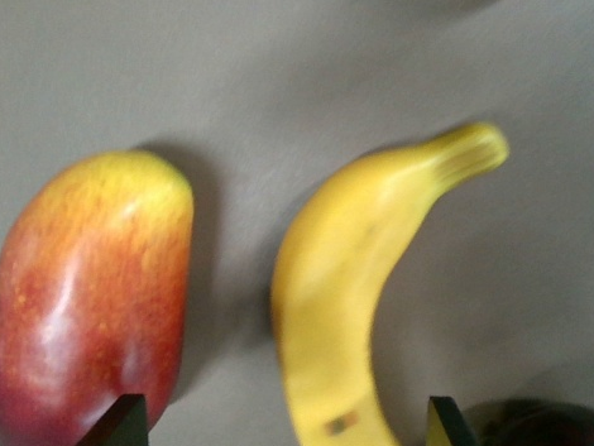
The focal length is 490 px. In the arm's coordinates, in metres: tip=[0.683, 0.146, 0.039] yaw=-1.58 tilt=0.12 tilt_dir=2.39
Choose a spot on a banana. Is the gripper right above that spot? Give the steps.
Banana: pixel (353, 334)
Going straight down, the gripper lands at: (288, 416)
Error right in the picture ≈ 0.022 m
Error up in the picture ≈ 0.029 m
Picture right, in the arm's axes = (cos(yaw), sin(yaw)) = (cos(-1.58), sin(-1.58)) = (-0.009, -1.000)
Picture up, in the arm's axes = (-sin(yaw), cos(yaw)) = (1.000, -0.009)
Move = error right · picture right + error up · picture up = 0.022 · (-0.009, -1.000) + 0.029 · (1.000, -0.009) = (0.029, -0.022) m
New position = tip + move = (0.683, 0.146) + (0.029, -0.022) = (0.712, 0.124) m
Distance to move = √(0.029² + (-0.022)²) = 0.036 m
Lined up (within 0.02 m)? 0.036 ≥ 0.02, so no
